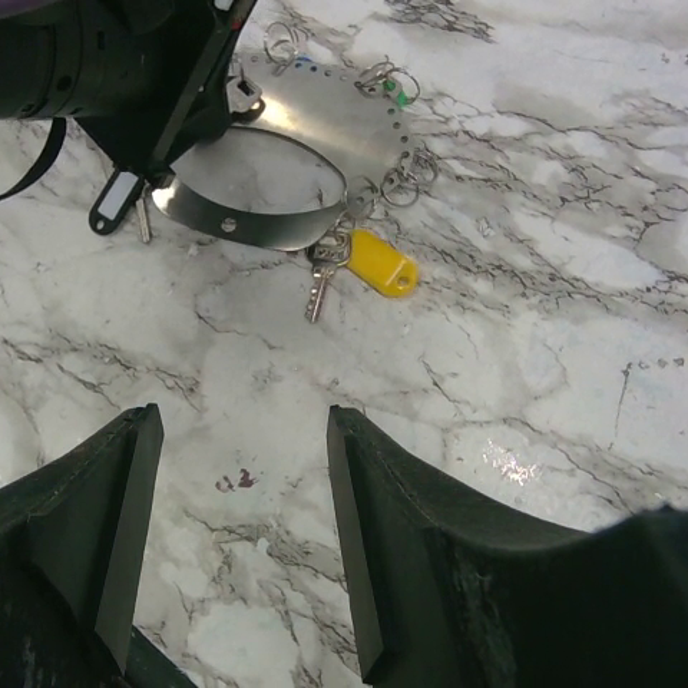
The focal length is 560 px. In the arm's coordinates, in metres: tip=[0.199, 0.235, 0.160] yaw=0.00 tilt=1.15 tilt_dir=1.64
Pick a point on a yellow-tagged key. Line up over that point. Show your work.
Yellow-tagged key: pixel (380, 263)
Spot straight below the gripper: (301, 461)
Offset right in the picture ≈ 0.047 m
Offset up in the picture ≈ 0.100 m
Picture right, in the arm's axes = (cos(yaw), sin(yaw)) = (cos(0.00), sin(0.00)) = (1.000, 0.000)
Picture up, in the arm's axes = (-sin(yaw), cos(yaw)) = (0.000, 1.000)
Move = offset right × picture right + offset up × picture up = 0.047 × (1.000, 0.000) + 0.100 × (0.000, 1.000) = (0.047, 0.100) m
Target = tip + move = (0.199, 0.235) + (0.047, 0.100) = (0.246, 0.335) m
Distance to move = √(0.047² + 0.100²) = 0.110 m
Lined up already (within 0.02 m)? 0.110 ≥ 0.02, so no
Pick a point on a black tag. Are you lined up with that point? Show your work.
Black tag: pixel (115, 201)
Spot straight below the gripper: (301, 461)
Offset right in the picture ≈ -0.101 m
Offset up in the picture ≈ 0.150 m
Picture right, in the arm's axes = (cos(yaw), sin(yaw)) = (cos(0.00), sin(0.00)) = (1.000, 0.000)
Picture up, in the arm's axes = (-sin(yaw), cos(yaw)) = (0.000, 1.000)
Move = offset right × picture right + offset up × picture up = -0.101 × (1.000, 0.000) + 0.150 × (0.000, 1.000) = (-0.101, 0.150) m
Target = tip + move = (0.199, 0.235) + (-0.101, 0.150) = (0.098, 0.385) m
Distance to move = √((-0.101)² + 0.150²) = 0.181 m
Lined up (within 0.02 m)? 0.181 ≥ 0.02, so no
